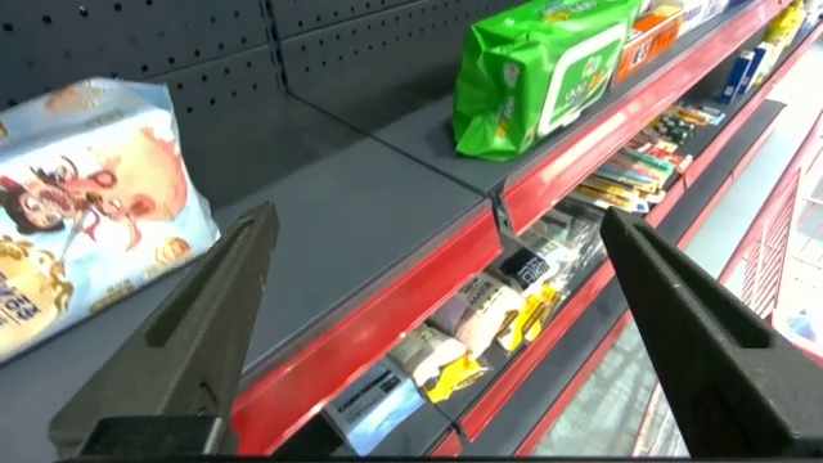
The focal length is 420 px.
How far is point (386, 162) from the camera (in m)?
0.378
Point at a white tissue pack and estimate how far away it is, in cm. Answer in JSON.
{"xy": [77, 205], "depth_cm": 22.9}
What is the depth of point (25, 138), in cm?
22.2
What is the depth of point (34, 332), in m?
0.246
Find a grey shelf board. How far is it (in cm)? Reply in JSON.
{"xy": [349, 220], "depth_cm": 32.1}
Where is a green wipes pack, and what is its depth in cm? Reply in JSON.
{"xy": [547, 64], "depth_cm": 30.9}
